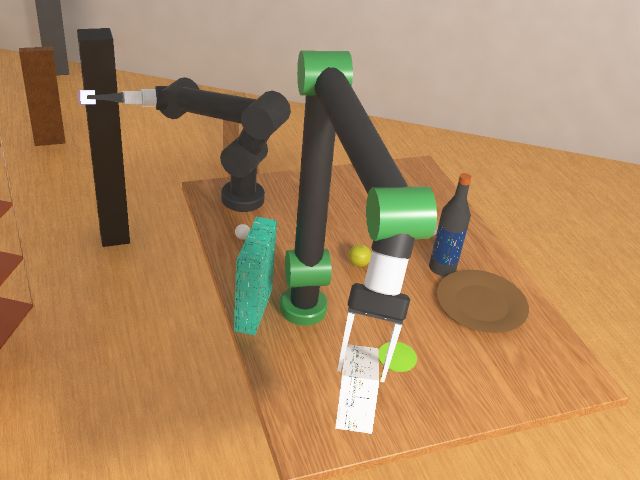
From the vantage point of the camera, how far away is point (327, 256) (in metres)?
1.748

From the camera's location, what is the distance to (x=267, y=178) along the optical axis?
2313 mm

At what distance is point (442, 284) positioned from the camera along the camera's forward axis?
196.8 cm

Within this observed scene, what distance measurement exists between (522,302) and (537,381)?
0.261 m

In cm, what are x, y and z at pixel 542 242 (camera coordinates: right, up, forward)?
(113.3, -1.3, 376.9)

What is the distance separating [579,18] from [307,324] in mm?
3025

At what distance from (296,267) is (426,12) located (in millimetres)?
2901

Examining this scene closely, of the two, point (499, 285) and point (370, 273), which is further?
point (499, 285)

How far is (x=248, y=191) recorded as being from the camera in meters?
2.151

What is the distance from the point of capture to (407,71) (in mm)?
4438

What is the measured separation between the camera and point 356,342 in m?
1.790

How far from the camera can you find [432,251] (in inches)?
79.25

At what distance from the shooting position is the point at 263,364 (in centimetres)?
170.7

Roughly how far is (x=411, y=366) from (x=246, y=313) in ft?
1.335

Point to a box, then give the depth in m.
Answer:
(254, 275), 1.661 m

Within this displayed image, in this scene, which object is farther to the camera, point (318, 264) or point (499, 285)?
point (499, 285)

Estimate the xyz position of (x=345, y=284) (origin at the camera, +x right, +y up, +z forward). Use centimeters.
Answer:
(6.7, -11.7, 195.3)

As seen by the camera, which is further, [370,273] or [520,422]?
[520,422]

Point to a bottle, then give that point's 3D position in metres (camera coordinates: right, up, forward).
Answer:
[451,230], at (0.341, 0.025, 1.923)
